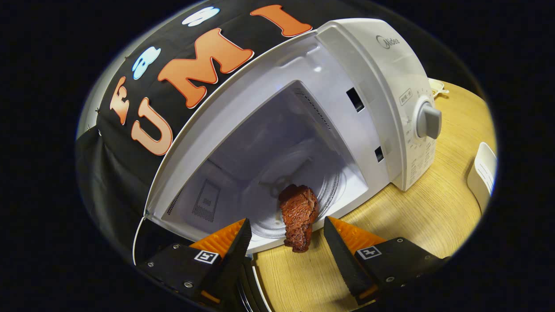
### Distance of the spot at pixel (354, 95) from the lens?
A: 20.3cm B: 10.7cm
B

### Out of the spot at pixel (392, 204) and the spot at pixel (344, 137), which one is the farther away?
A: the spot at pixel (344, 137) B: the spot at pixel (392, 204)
B

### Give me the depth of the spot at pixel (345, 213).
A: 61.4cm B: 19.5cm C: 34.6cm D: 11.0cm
B

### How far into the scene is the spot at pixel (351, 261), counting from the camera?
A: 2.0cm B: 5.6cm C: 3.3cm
B

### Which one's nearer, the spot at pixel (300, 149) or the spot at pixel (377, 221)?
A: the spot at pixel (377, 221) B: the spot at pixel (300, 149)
A

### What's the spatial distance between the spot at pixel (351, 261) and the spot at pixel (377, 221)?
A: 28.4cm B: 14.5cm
B

